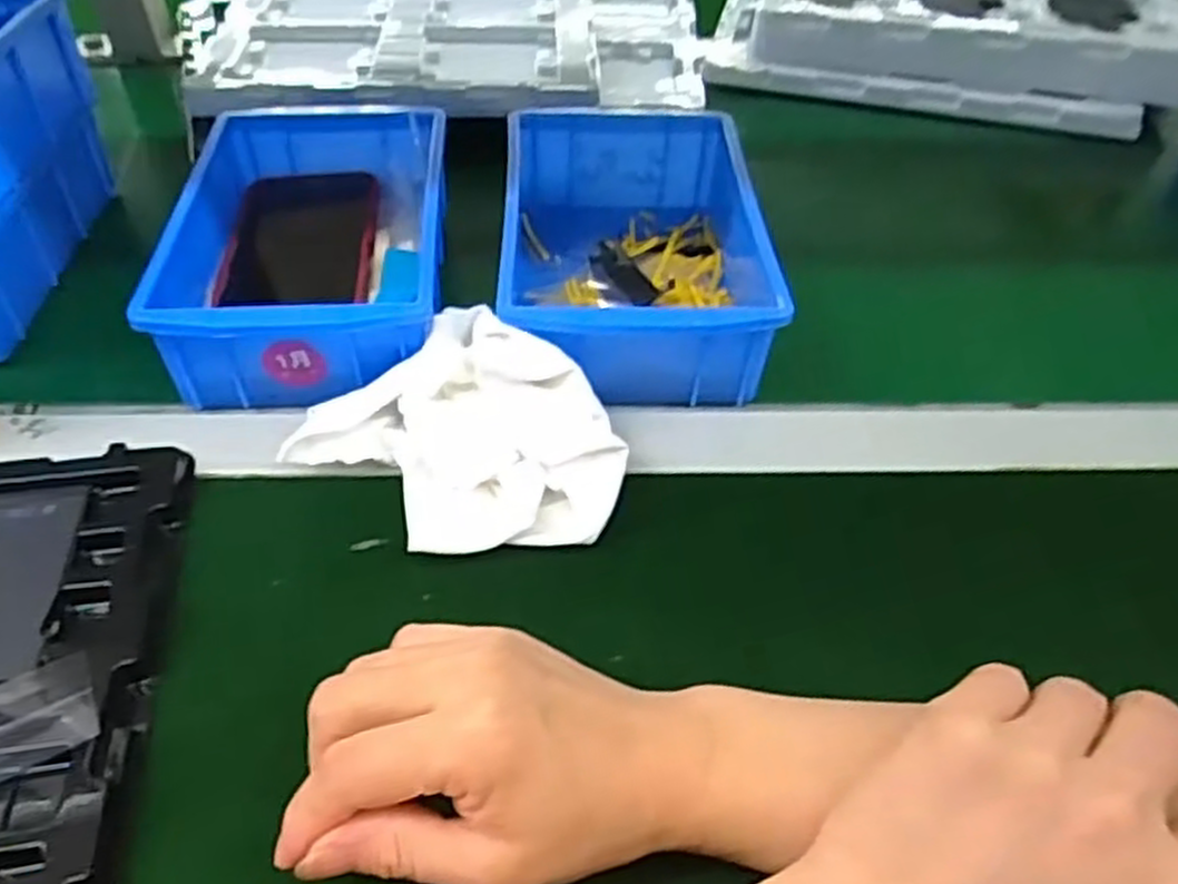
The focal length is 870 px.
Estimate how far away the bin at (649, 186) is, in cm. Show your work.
Opposite edges: (494, 305), (795, 307)
True span: about 16.7 cm
Span in pixels = sqrt((795 - 494)^2 + (307 - 305)^2) = 301 px
Distance = focal length * true span / span in pixels = 870 * 16.7 / 301 = 48.3 cm
